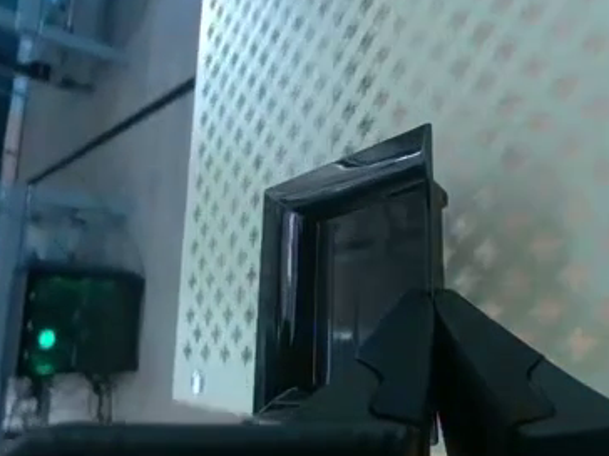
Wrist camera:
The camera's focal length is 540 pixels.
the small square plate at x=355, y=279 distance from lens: 0.4ft.
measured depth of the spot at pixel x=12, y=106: 13.5ft.
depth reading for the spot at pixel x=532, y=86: 0.4ft.
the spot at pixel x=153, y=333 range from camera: 8.5ft.
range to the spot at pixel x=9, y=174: 13.4ft.
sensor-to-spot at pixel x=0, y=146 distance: 13.2ft.
